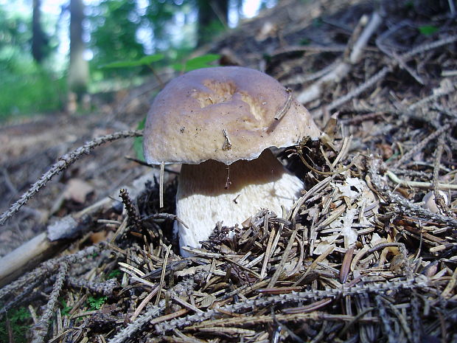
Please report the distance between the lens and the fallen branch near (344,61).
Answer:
0.270 metres
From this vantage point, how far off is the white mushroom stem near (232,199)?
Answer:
0.175 metres
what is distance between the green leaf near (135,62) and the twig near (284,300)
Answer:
0.164 metres
